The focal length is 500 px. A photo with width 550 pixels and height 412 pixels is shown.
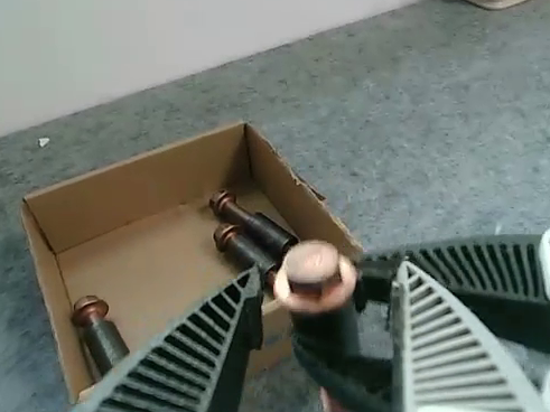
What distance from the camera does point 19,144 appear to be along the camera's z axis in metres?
0.45

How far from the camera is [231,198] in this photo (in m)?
0.36

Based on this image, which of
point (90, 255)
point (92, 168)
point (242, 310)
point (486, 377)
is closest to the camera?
point (486, 377)

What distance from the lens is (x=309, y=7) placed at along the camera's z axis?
21.19 inches

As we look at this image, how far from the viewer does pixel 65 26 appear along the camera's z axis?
43.1 cm

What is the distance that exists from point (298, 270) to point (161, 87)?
41.5cm

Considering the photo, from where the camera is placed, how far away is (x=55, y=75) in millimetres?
450

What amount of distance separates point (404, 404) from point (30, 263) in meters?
0.33

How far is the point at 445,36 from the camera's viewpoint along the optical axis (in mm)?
545

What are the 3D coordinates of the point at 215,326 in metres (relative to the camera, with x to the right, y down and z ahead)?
(-0.013, 0.026, 0.109)

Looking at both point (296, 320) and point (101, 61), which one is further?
point (101, 61)

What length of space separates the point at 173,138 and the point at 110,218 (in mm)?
113

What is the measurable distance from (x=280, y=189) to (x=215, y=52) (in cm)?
23.1

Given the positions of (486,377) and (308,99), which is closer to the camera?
(486,377)

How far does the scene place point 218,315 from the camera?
11.4 cm

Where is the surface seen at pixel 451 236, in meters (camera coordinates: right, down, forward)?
(0.119, 0.021, 0.337)

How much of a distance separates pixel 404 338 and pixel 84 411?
57mm

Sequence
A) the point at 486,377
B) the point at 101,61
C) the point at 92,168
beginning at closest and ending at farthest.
the point at 486,377
the point at 92,168
the point at 101,61

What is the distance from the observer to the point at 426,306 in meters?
0.10

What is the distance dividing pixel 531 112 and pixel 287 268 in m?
0.39

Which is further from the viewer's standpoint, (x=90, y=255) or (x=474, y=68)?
(x=474, y=68)

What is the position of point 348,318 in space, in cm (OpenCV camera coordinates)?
(1.9, 2.9, 13.2)

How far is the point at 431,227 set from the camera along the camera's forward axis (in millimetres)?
344
